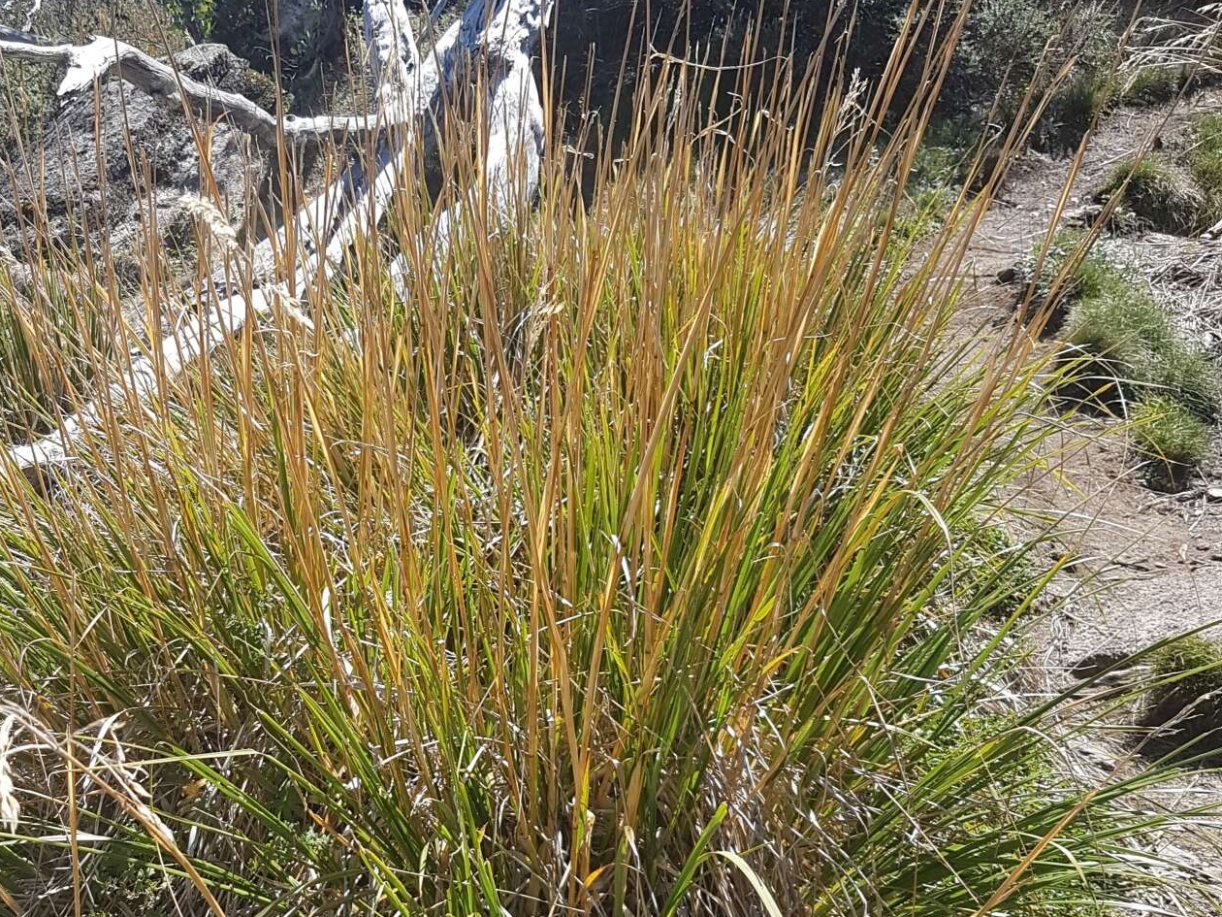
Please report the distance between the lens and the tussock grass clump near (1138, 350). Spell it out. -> three hundred two centimetres
